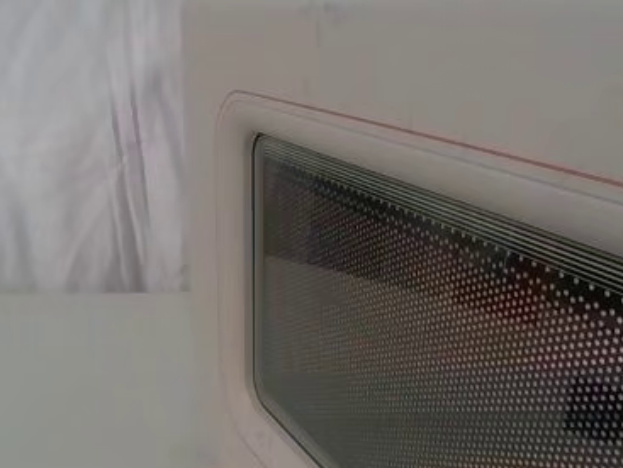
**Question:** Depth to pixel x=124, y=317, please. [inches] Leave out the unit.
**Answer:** 23.1

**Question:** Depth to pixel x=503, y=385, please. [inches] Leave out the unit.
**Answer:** 7.2

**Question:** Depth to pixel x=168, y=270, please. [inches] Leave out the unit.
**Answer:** 27.8

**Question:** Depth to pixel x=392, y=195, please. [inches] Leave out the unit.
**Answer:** 8.2

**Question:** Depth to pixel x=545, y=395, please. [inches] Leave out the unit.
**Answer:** 6.8

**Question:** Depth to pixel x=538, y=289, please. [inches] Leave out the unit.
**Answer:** 6.8

